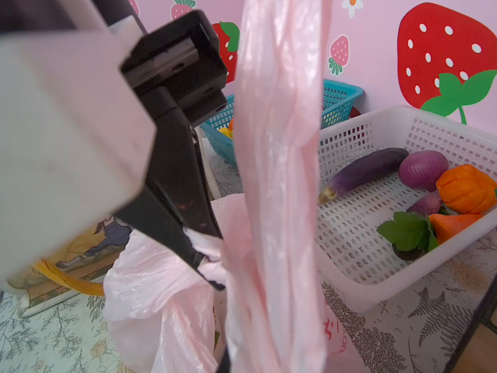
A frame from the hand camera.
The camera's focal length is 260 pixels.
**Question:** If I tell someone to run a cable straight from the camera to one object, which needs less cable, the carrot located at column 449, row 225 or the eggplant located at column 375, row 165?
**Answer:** the carrot

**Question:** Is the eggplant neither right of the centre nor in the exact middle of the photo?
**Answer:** no

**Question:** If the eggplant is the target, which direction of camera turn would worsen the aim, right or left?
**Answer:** left

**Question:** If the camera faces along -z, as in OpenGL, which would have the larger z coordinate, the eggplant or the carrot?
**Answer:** the carrot

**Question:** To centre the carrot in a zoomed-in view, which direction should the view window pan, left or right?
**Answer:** right

